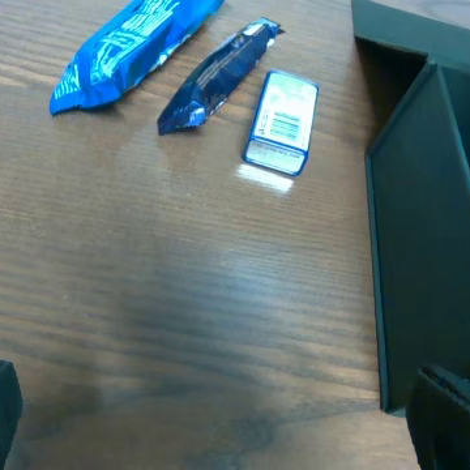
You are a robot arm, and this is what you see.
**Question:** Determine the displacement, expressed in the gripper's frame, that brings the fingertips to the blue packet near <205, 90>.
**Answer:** 0.3 cm left, 3.6 cm up, 21.2 cm forward

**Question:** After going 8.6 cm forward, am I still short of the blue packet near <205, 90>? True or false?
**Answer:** true

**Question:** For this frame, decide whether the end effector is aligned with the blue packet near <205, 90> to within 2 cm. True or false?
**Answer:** false

